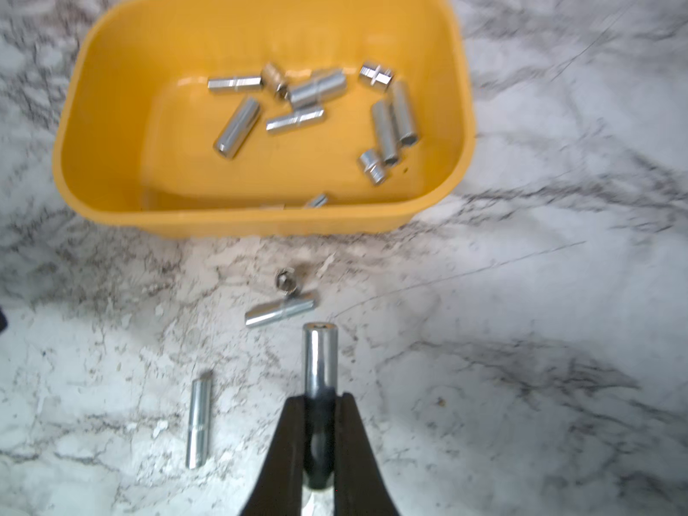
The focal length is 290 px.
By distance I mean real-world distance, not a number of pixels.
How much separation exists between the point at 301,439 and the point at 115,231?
22.9cm

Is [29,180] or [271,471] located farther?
[29,180]

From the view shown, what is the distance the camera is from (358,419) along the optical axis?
0.275 feet

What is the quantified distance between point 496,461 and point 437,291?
9.8cm

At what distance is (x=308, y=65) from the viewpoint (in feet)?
0.791

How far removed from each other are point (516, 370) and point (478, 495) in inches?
2.83

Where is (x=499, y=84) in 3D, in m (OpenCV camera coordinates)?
(0.129, -0.135, 0.252)

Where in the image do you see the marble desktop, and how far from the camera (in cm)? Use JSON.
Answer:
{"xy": [541, 313], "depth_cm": 20.7}

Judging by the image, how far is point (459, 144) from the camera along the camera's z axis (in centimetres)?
17.0

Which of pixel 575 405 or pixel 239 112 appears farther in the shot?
pixel 239 112

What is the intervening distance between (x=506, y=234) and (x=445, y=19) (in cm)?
13.9

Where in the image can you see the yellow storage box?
(228, 221)

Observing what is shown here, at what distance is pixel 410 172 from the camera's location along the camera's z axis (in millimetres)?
228

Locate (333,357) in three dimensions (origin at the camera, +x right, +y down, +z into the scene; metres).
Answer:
(-0.004, 0.030, 0.094)

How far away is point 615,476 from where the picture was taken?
0.608ft

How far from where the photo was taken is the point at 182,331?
19.7cm

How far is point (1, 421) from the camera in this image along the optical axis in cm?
17.9

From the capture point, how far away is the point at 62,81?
0.252 m

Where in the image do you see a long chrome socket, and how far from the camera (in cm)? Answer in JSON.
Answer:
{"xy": [319, 357], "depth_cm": 9.1}

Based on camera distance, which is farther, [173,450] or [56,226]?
[56,226]
